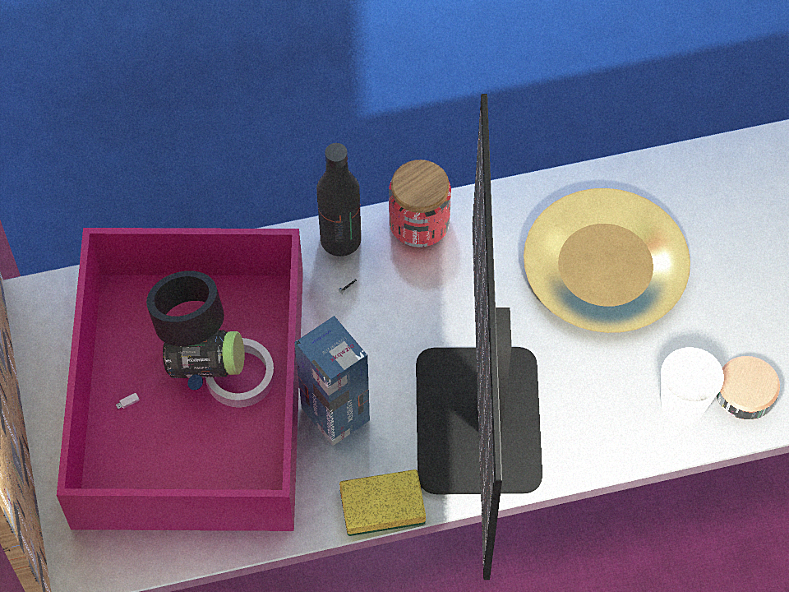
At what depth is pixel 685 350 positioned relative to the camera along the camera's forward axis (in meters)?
2.536

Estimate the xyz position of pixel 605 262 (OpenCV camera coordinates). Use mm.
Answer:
(305, -48, 2704)

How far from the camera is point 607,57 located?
3107mm

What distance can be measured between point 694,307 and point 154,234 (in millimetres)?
773

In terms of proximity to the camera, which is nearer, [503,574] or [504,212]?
[504,212]

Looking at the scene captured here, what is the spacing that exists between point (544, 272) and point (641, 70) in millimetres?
623

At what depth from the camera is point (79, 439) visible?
2521mm

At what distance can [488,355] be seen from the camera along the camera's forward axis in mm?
2212

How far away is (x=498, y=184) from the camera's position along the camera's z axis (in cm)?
277.2

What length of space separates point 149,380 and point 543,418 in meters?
0.553

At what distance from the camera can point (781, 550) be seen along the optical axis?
3.346m

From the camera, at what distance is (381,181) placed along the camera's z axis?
10.749 ft

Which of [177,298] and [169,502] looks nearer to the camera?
[169,502]

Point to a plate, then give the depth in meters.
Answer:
(606,260), 2.706 meters

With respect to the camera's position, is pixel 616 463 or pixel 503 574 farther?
pixel 503 574

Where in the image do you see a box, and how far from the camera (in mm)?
[333,380], 2400 mm

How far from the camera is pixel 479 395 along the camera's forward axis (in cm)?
244.6

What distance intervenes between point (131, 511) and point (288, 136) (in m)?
0.851

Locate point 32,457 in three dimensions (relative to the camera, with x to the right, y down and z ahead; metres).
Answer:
(-0.496, 0.221, 2.564)
